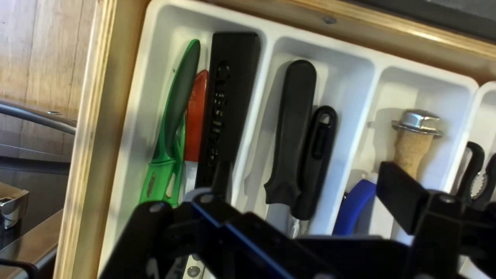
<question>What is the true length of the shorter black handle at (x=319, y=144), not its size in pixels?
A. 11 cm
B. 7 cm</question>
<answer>A</answer>
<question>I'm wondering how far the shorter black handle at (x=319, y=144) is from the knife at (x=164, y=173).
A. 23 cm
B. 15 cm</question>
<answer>B</answer>
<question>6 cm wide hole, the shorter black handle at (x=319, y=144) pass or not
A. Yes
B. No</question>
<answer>A</answer>
